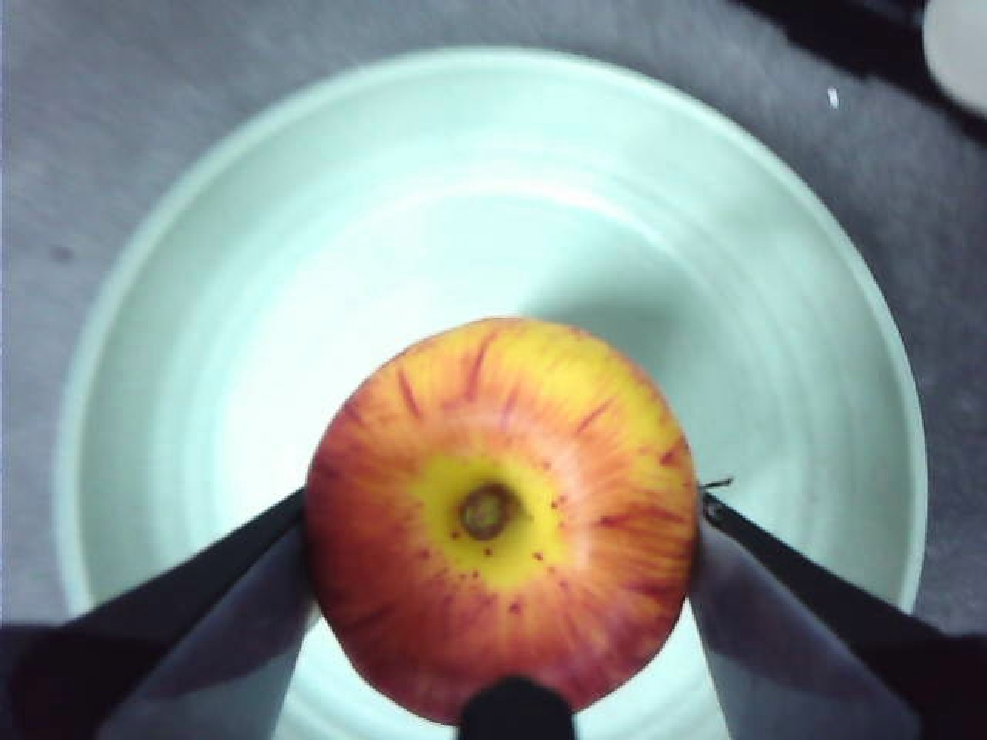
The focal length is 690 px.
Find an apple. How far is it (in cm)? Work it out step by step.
Pixel: (501, 517)
Edge pixels: (307, 537), (694, 498)
Size in pixels = √((694 − 307)² + (537 − 498)²) = 389 px
Actual size ≈ 6.3 cm
Distance = focal length × actual size / size in pixels = 690 × 6.3 / 389 = 11.2 cm
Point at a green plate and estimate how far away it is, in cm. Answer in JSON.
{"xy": [463, 201], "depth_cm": 18.4}
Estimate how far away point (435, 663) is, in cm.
10.4
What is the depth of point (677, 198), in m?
0.169
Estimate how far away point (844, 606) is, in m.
0.095
